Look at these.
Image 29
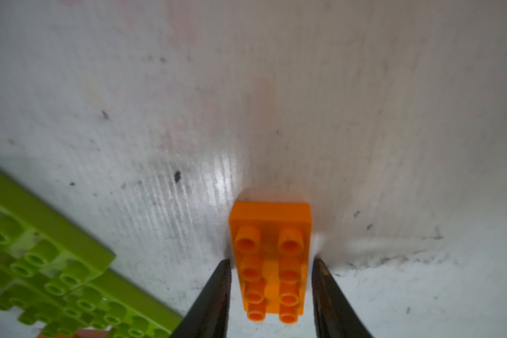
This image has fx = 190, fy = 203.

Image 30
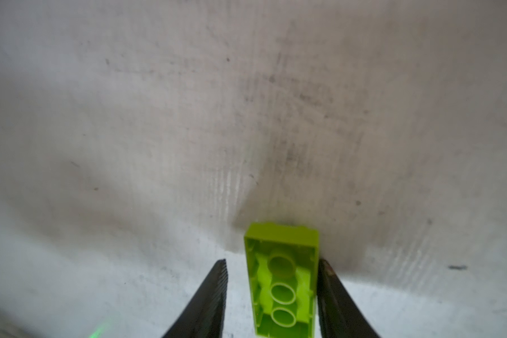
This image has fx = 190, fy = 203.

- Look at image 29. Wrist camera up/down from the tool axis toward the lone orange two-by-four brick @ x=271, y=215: up
